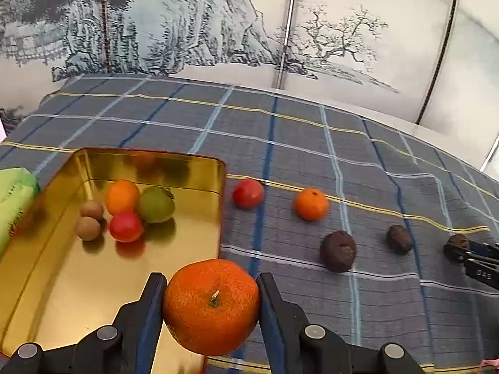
Determine the physical width of the green fruit.
Answer: 4 centimetres
Quick one: depth of the red tomato at [249, 194]?
Answer: 29 centimetres
I'm curious how wide the red tomato at [249, 194] is.
Answer: 3 centimetres
